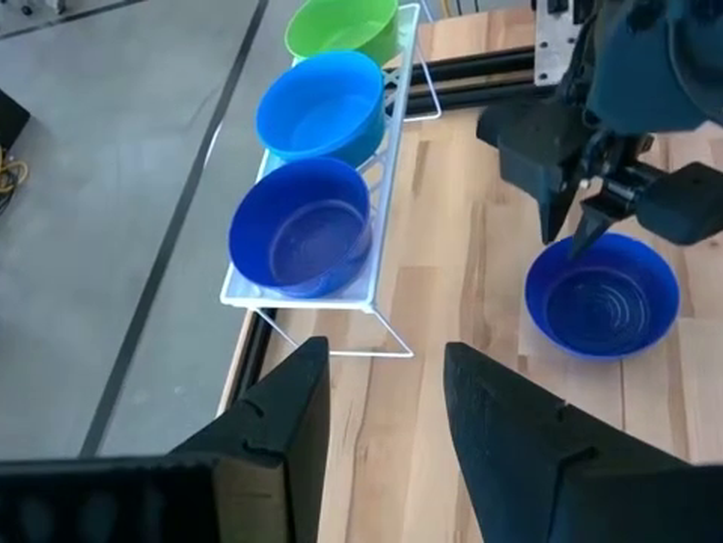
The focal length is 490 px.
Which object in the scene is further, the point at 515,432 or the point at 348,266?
the point at 348,266

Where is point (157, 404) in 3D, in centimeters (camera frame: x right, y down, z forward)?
(-67.7, 44.1, 158.4)

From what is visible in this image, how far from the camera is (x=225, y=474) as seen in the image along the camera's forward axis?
40 mm

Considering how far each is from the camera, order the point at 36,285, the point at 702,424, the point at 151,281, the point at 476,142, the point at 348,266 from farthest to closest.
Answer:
the point at 36,285 → the point at 151,281 → the point at 476,142 → the point at 702,424 → the point at 348,266

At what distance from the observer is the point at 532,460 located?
0.221ft

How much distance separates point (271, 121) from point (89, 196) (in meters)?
2.225

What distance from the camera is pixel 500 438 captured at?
3.05 inches

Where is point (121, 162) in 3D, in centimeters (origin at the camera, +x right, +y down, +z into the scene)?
(-117.4, -53.3, 234.0)

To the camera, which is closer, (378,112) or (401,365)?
(378,112)

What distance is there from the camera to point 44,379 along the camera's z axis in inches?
71.65

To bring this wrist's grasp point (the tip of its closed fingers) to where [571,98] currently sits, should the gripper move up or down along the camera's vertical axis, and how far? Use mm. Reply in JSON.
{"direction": "up", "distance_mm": 136}

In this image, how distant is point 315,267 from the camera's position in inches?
15.83

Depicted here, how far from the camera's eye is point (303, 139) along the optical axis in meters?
0.464

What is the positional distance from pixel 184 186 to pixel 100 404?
3.098 ft

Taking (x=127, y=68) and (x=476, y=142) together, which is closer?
(x=476, y=142)

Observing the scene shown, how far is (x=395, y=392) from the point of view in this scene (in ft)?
1.585

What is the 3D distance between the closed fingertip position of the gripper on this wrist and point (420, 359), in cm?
39.1

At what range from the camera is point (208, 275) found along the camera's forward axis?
1780 mm

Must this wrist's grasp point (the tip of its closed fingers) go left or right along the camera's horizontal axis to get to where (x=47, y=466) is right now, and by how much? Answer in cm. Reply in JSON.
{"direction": "left", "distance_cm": 3.0}

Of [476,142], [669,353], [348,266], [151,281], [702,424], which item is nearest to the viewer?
[348,266]

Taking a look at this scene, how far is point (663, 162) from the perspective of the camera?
50.4cm

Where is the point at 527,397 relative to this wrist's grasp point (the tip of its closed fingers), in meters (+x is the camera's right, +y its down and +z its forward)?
(0.020, 0.000, -0.032)

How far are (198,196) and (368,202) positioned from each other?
1.812 m

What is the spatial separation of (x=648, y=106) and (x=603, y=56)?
3.4 cm

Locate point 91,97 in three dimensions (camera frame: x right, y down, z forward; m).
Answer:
(-1.557, -1.000, 2.748)

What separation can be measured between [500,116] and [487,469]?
1.167 feet

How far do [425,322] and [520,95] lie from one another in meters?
0.307
